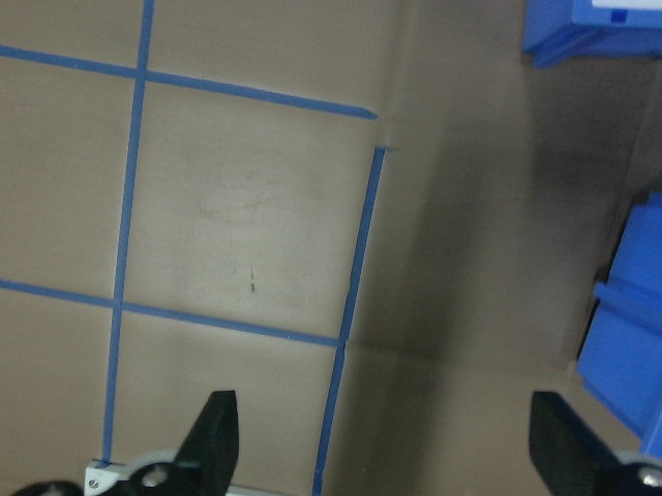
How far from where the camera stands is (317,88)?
0.45 meters

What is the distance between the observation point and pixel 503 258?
47.1 centimetres

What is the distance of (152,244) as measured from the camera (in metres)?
0.49

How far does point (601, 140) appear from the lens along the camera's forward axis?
17.56 inches

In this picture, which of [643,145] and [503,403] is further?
[503,403]

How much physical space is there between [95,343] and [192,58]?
31.2 centimetres

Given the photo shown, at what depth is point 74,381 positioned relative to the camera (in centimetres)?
52.0

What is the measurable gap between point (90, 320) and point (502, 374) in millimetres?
434

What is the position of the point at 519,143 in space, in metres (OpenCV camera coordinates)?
(0.174, -0.099, 0.451)

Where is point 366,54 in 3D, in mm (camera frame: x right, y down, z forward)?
(29, -180, 443)

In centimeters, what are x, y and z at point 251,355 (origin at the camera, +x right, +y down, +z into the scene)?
(-8.8, 11.3, 50.3)

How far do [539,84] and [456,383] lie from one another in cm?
30.4

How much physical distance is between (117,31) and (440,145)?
1.060ft

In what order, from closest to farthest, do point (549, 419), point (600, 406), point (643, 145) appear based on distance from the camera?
point (549, 419) < point (643, 145) < point (600, 406)

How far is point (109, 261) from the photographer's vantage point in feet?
1.61

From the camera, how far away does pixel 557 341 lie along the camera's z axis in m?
0.48

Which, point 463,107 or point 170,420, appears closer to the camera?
point 463,107

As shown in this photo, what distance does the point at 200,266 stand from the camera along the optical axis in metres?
0.49

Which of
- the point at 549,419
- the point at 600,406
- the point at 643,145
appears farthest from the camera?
the point at 600,406

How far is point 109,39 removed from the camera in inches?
17.80

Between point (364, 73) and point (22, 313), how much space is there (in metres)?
0.43

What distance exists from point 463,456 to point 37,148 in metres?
0.54

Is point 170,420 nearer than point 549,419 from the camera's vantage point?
No
